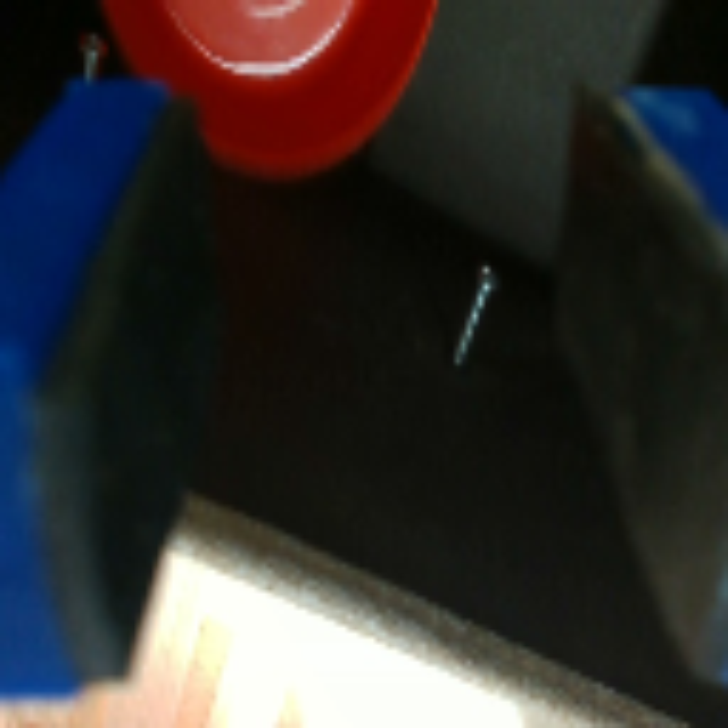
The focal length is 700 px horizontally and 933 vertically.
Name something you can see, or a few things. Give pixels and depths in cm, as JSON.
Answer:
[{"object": "orange-red bowl", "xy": [270, 71], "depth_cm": 25.0}]

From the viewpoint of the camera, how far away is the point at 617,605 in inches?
7.23

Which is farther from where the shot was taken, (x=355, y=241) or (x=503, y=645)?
(x=355, y=241)

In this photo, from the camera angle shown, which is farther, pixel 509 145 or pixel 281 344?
pixel 509 145

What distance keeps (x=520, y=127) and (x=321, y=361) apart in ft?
0.494

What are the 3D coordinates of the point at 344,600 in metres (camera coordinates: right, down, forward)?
(-0.004, 0.037, 0.145)

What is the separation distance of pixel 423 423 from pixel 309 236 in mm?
71

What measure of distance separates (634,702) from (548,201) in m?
0.184

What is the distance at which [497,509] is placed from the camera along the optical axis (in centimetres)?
18.7

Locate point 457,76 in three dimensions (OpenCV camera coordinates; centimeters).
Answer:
(3.8, -8.8, 29.2)

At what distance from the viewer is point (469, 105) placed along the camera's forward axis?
296mm

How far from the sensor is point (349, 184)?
0.283 metres

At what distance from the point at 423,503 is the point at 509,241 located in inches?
6.31

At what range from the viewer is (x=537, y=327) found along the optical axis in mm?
278

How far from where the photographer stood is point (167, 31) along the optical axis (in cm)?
24.2

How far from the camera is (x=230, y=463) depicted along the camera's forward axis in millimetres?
152

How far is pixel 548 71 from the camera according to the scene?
0.291 metres
